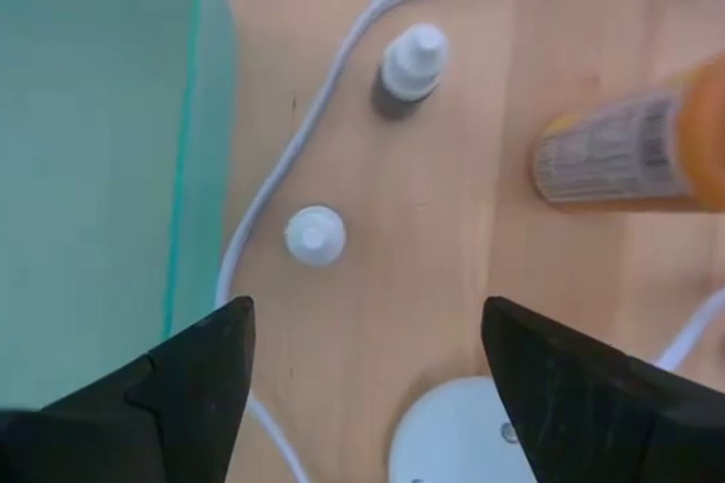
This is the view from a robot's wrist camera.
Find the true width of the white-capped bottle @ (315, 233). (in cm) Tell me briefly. Around 1.7 centimeters, I'd say.
